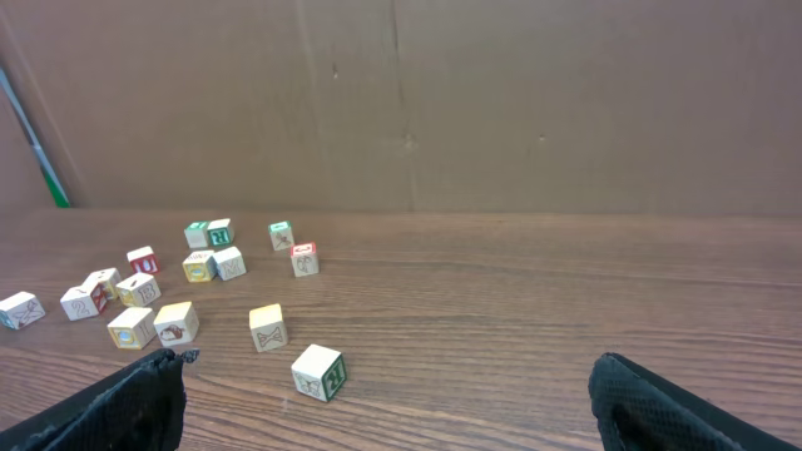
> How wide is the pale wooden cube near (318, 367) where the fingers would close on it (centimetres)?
4.3 centimetres
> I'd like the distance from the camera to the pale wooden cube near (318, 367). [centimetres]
31.9 centimetres
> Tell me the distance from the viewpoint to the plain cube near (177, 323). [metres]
0.400 metres
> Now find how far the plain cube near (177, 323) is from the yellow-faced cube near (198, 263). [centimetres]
12.5 centimetres
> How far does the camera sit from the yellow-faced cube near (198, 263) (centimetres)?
51.1 centimetres
